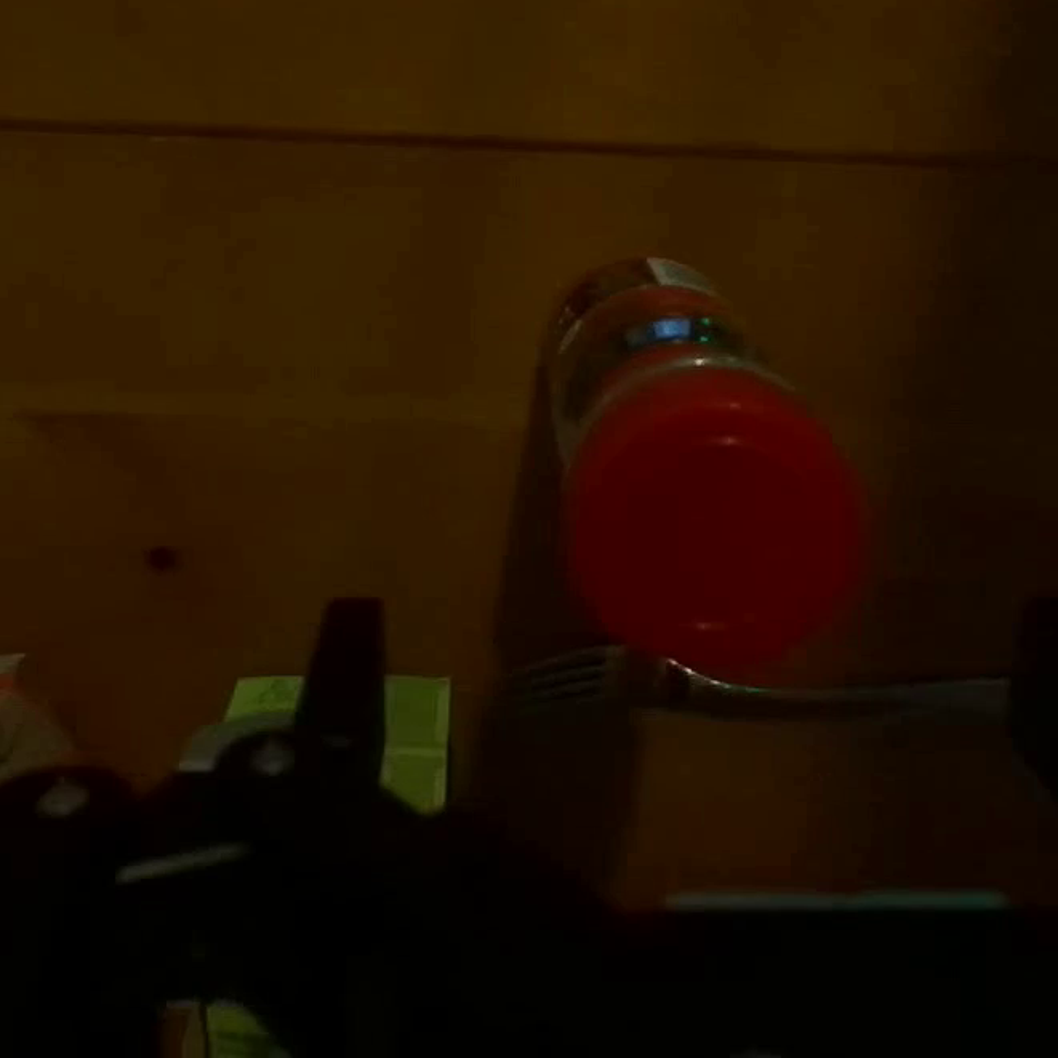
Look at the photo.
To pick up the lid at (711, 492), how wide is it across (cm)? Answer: Looks like 5.1 centimetres.
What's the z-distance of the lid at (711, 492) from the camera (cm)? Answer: 20.2 centimetres, roughly.
